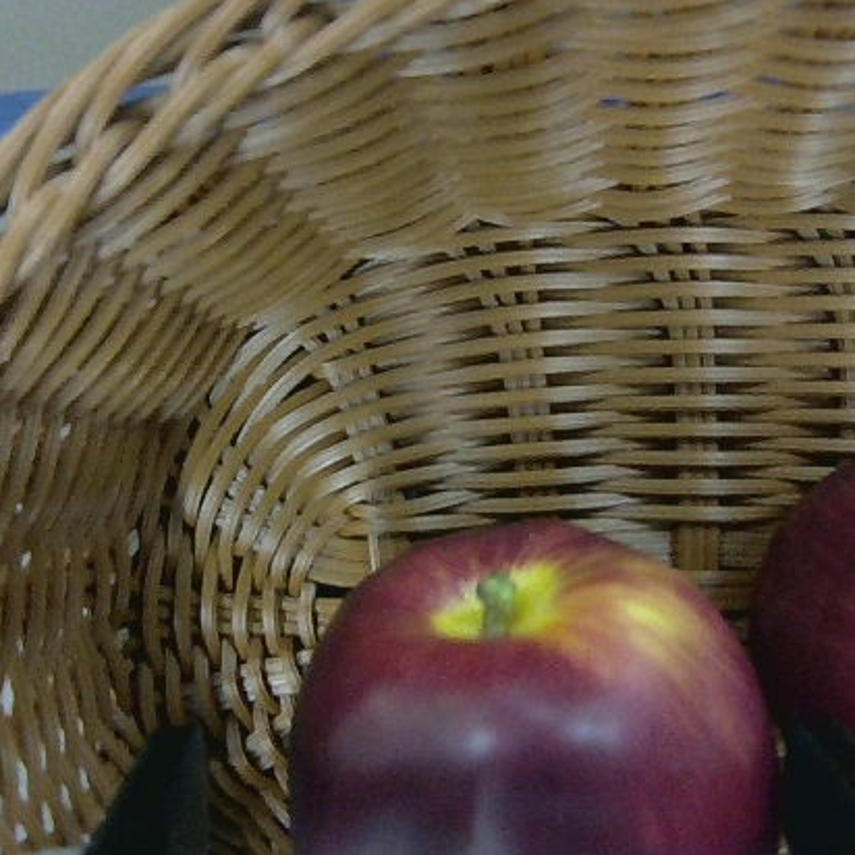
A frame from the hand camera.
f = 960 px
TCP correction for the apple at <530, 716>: 3 millimetres to the right, 20 millimetres up
